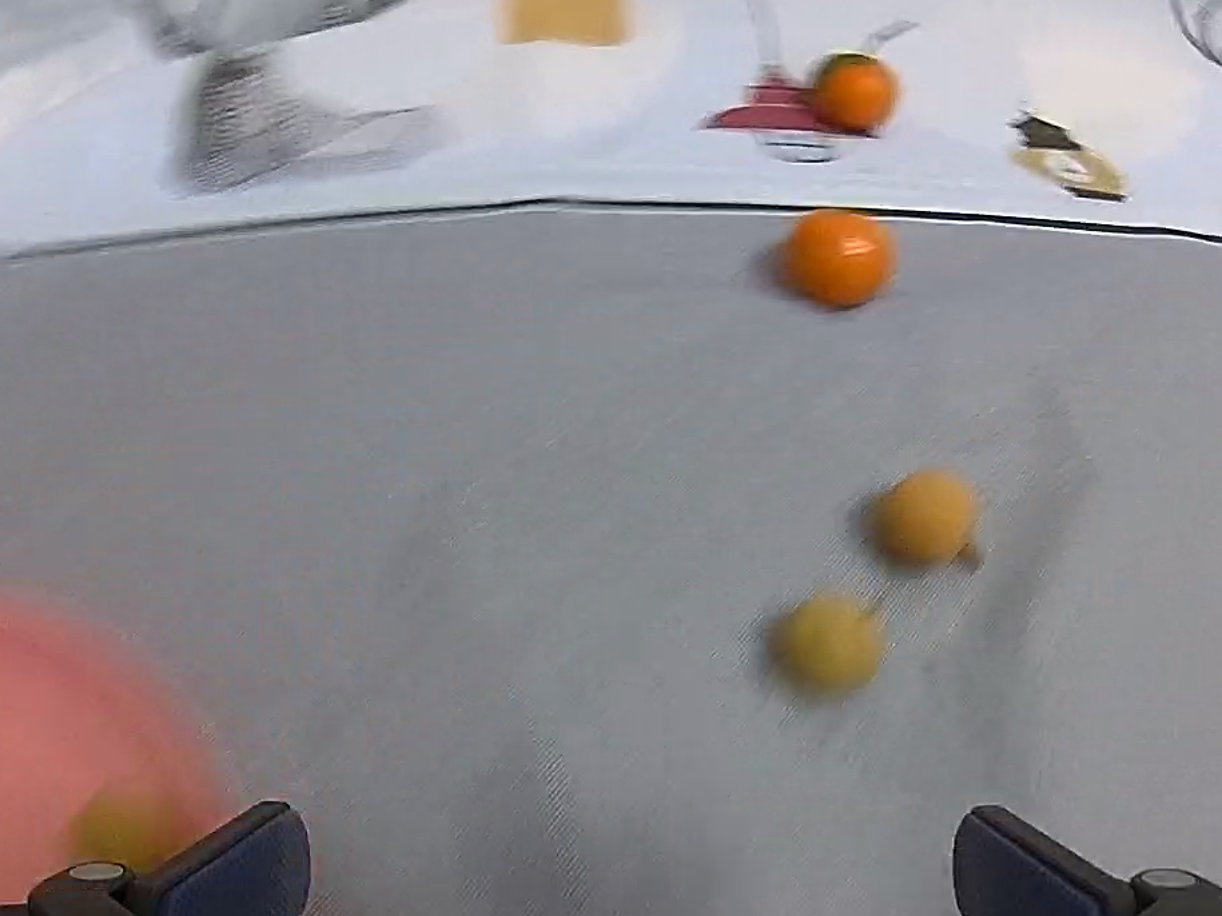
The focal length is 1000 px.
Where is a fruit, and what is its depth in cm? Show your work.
Pixel: (838, 262)
Endpoints: (786, 245), (891, 271)
Apparent size = √((891 - 786)² + (271 - 245)²) = 108 px
Actual size ≈ 3.9 cm
Depth = focal length · actual size / apparent size = 1000 · 3.9 / 108 = 36.1 cm
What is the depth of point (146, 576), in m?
0.27
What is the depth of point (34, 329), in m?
0.32
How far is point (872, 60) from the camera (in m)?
0.40
